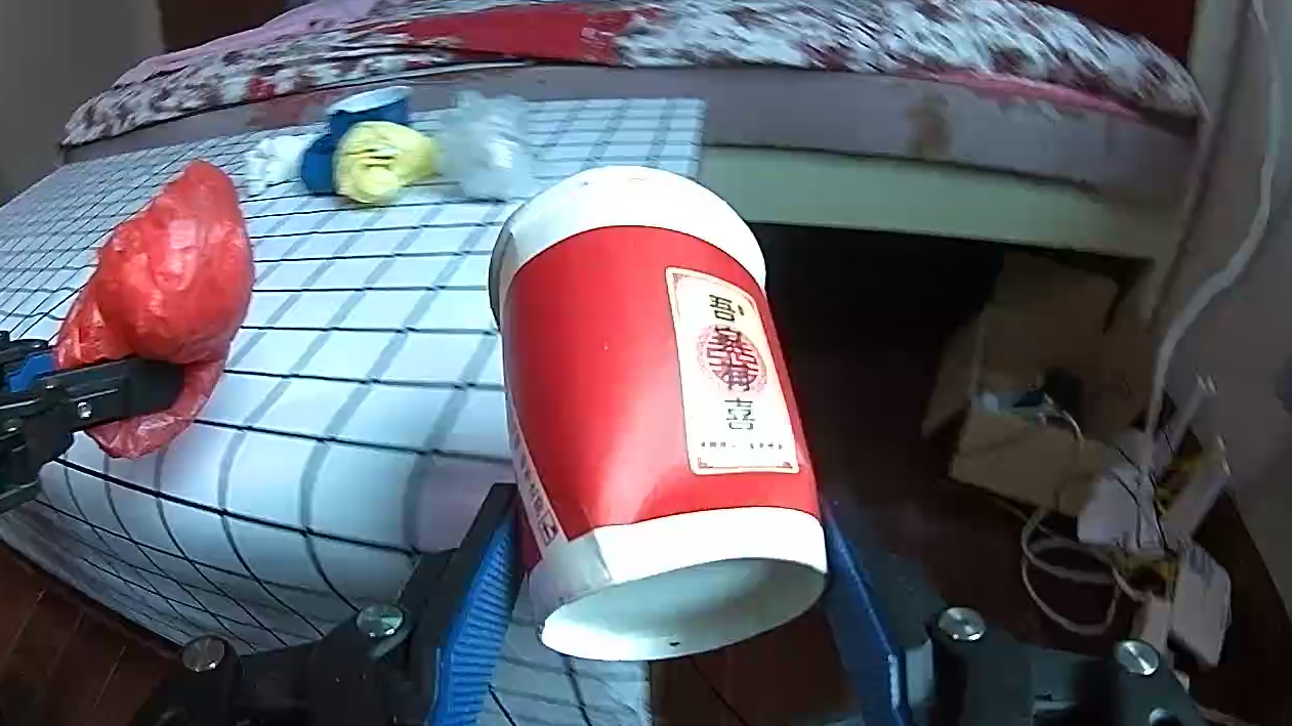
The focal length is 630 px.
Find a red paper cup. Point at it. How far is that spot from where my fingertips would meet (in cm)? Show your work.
Where the fingertips would meet: pixel (670, 508), depth ≈ 12.9 cm
Red paper cup: pixel (662, 464), depth ≈ 9.2 cm
Forward = object depth − fingertip depth = 9.2 − 12.9 = -3.7 cm
Right of the fingertips ≈ -0.2 cm
Down from the fingertips ≈ -1.7 cm
Total distance = √(forward² + right² + down²) = √((-3.7)² + (-0.2)² + (-1.7)²) = 4.1 cm
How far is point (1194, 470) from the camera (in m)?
0.581
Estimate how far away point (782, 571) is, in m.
0.096
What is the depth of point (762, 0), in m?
0.701
